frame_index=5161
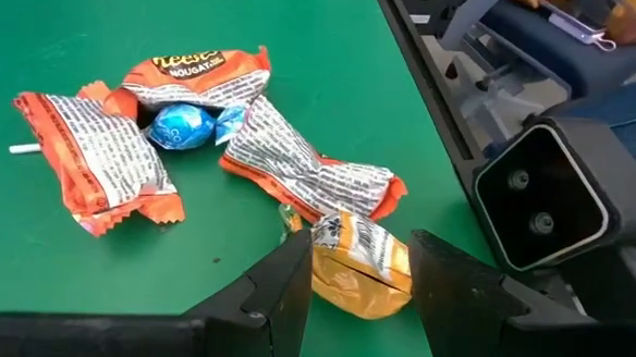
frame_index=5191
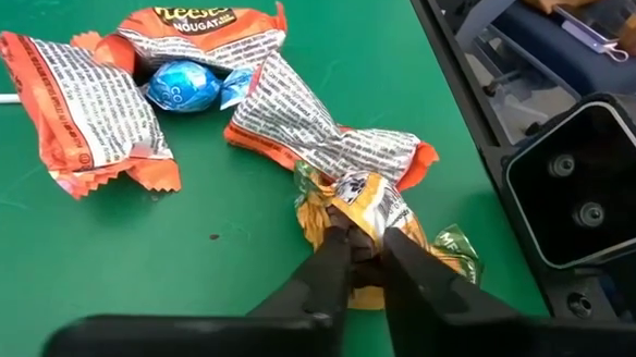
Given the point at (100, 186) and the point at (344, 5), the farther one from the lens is the point at (344, 5).
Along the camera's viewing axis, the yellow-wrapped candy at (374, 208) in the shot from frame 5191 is 0.097 m out.
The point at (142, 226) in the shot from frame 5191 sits 0.105 m from the camera.
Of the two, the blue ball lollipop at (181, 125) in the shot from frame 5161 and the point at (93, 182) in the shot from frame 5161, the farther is the blue ball lollipop at (181, 125) in the shot from frame 5161.
